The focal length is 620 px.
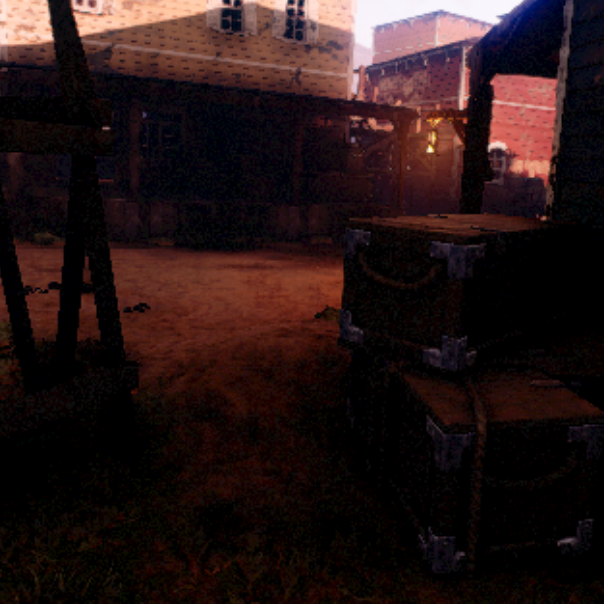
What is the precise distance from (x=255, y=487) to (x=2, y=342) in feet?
12.9

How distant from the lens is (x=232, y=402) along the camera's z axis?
5.21 metres

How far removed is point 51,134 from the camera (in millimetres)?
3839

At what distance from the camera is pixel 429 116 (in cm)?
985

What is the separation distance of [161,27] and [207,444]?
52.8 ft

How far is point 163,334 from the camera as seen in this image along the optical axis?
7.61 m

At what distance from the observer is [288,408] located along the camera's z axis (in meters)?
5.30

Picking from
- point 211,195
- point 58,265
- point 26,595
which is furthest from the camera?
point 211,195

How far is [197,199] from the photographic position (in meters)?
16.0

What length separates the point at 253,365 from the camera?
5844 mm

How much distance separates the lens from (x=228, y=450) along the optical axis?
15.7ft

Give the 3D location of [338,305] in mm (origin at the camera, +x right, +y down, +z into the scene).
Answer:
(592, 19, 9299)

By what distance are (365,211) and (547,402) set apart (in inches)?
556

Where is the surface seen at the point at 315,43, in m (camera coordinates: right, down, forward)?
(0.48, -8.35, 19.20)

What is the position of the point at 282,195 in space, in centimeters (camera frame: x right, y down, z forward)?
(-52, -338, 1917)

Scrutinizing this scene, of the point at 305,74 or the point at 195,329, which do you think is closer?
the point at 195,329

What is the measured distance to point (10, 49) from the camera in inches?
661

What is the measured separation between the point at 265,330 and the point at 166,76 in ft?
45.3

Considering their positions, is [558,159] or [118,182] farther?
[118,182]

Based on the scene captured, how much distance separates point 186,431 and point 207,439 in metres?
0.20

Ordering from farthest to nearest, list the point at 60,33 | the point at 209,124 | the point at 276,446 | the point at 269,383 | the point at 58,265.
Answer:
the point at 209,124, the point at 58,265, the point at 269,383, the point at 276,446, the point at 60,33

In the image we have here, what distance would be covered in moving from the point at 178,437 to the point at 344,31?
1774 centimetres

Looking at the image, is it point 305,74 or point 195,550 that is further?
point 305,74
